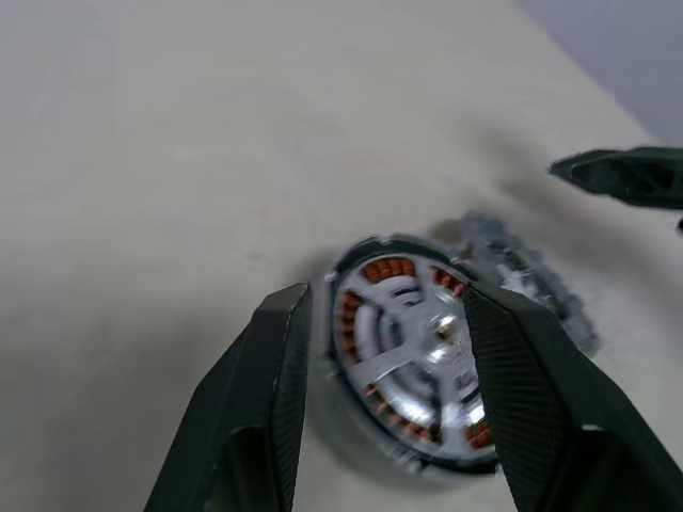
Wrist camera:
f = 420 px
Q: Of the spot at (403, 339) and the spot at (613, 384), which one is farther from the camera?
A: spot at (403, 339)
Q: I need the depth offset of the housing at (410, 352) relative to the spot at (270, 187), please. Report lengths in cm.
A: -6.2
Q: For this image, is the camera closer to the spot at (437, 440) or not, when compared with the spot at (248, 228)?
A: Yes
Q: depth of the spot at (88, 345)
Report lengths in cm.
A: 13.9
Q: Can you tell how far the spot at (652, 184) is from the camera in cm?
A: 21.3
